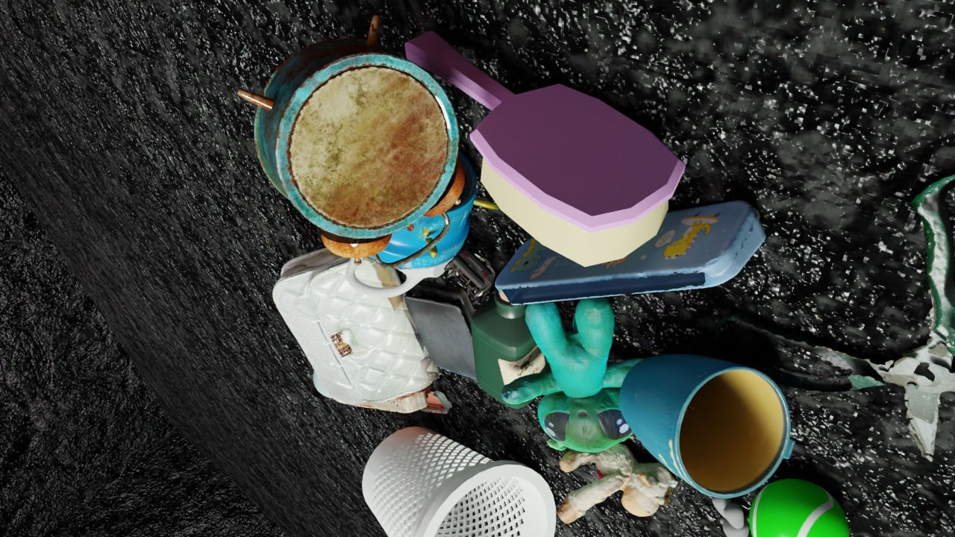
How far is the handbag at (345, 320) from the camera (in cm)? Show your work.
Edges: (322, 248), (396, 411)
Actual size: about 20.3 cm
Size in pixels = sqrt((396 - 322)^2 + (411 - 248)^2) = 179 px
Focal length: about 680 px
Distance = focal length * actual size / size in pixels = 680 * 20.3 / 179 = 77.1 cm
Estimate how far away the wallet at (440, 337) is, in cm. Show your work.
Edges: (435, 282), (471, 379)
Actual size: about 11.0 cm
Size in pixels = sqrt((471 - 435)^2 + (379 - 282)^2) = 103 px
Distance = focal length * actual size / size in pixels = 680 * 11.0 / 103 = 72.6 cm
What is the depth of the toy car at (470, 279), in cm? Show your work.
Edges: (452, 258), (489, 291)
Actual size: about 4.4 cm
Size in pixels = sqrt((489 - 452)^2 + (291 - 258)^2) = 50 px
Distance = focal length * actual size / size in pixels = 680 * 4.4 / 50 = 59.8 cm
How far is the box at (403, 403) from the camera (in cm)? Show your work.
Edges: (354, 405), (451, 405)
Actual size: about 13.0 cm
Size in pixels = 451 - 354 = 97 px
Distance = focal length * actual size / size in pixels = 680 * 13.0 / 97 = 91.1 cm
